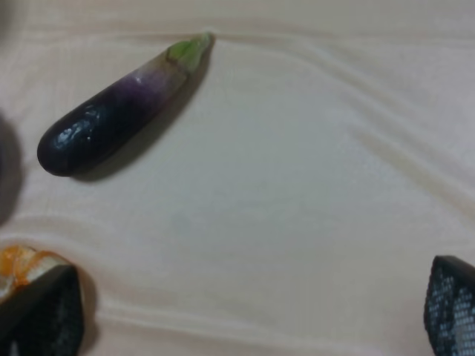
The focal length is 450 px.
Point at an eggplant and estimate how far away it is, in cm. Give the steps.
Position in the image: (90, 133)
Endpoints: (42, 167), (207, 51)
Span in pixels = √((207 - 42)² + (167 - 51)²) = 202 px
Actual span ≈ 16.8 cm
Depth = focal length · actual span / span in pixels = 450 · 16.8 / 202 = 37.4 cm
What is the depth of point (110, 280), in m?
0.377
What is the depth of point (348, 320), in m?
0.359
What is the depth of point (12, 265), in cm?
37.2
